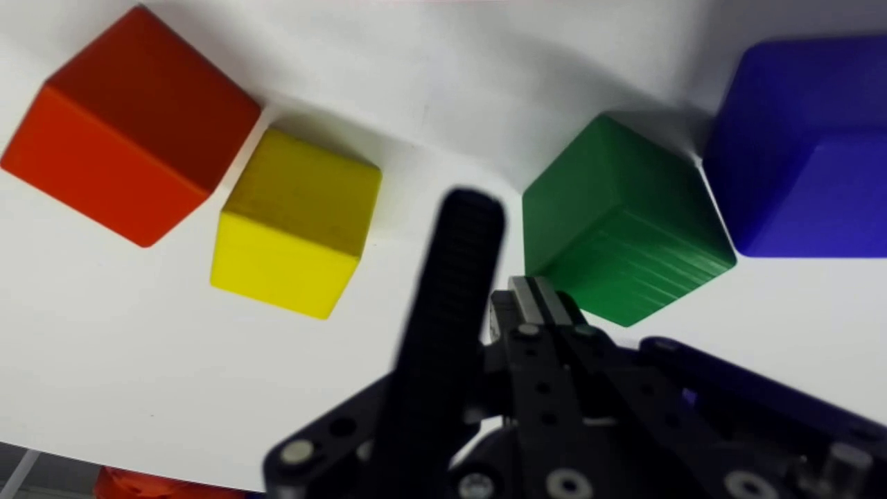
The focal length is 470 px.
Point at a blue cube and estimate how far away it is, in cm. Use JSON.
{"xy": [818, 153], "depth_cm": 11.7}
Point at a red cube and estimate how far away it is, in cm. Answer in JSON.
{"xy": [132, 132], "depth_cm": 14.2}
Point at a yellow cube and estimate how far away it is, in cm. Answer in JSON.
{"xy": [297, 214], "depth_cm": 17.2}
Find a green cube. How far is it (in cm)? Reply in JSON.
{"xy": [624, 221], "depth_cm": 14.3}
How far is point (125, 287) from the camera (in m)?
0.301
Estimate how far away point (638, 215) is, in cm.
14.2
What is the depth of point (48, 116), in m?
0.137
